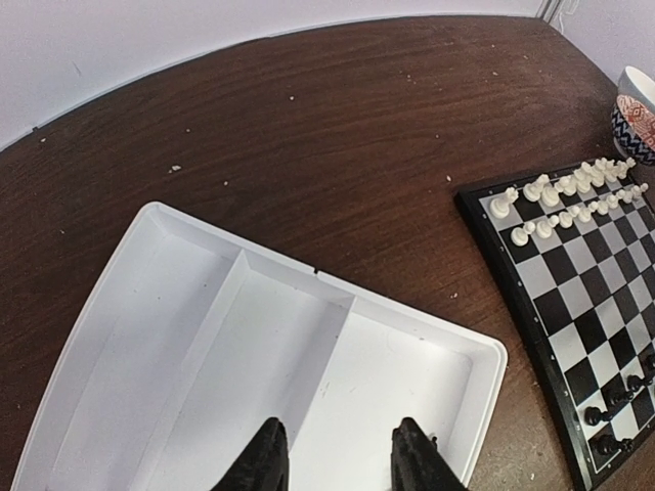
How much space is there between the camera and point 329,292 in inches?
8.79

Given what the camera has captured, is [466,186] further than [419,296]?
Yes

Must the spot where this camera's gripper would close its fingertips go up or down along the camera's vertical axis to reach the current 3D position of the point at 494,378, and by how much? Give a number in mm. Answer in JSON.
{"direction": "down", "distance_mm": 25}

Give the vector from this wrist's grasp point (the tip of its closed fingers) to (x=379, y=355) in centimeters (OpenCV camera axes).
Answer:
(2.8, 1.6, 13.7)

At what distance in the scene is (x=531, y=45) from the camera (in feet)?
1.490

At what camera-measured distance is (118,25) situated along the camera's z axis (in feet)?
0.938

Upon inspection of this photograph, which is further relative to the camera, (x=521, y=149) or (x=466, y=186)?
(x=521, y=149)

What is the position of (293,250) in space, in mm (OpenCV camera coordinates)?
(-33, -4, 262)

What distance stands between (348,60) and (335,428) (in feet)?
1.257

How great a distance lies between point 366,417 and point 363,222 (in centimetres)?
14.9

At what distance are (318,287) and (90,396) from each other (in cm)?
19.2

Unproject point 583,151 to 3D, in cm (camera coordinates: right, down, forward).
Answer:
(31.3, -13.1, 34.7)

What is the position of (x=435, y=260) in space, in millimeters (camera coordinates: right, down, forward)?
(79, 4, 267)

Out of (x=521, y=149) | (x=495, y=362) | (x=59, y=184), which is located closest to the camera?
(x=495, y=362)

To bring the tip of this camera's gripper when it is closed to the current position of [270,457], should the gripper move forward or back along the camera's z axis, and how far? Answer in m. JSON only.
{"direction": "back", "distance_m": 0.023}

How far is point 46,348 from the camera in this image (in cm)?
20.9

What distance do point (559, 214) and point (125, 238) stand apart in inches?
14.41

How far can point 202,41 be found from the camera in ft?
1.199

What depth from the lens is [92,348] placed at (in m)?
0.201

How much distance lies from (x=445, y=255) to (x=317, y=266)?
10.3 centimetres

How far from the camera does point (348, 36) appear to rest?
39.5 centimetres

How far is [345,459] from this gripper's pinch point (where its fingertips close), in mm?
133

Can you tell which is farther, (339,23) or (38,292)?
(339,23)

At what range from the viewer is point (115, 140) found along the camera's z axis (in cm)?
29.8

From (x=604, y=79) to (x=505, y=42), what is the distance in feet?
0.747

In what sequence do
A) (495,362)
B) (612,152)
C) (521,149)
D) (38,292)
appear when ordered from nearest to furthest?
(495,362), (38,292), (521,149), (612,152)

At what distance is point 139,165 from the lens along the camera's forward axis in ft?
0.940
